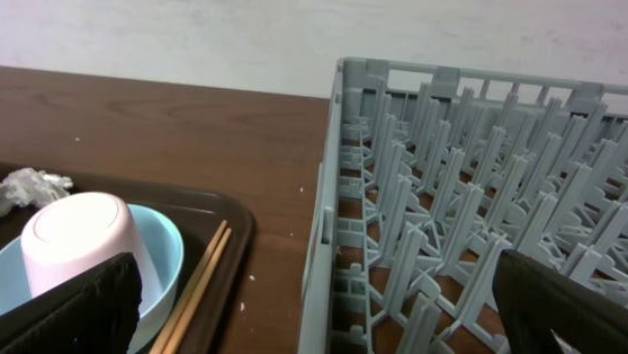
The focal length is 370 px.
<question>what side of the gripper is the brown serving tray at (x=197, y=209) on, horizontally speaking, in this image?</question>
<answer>left</answer>
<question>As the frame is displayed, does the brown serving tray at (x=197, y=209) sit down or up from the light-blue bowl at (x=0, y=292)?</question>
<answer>up</answer>
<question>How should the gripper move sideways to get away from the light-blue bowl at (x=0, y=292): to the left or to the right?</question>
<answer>right</answer>
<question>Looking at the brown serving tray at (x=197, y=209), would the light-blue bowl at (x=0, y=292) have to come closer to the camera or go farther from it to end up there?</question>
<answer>farther</answer>
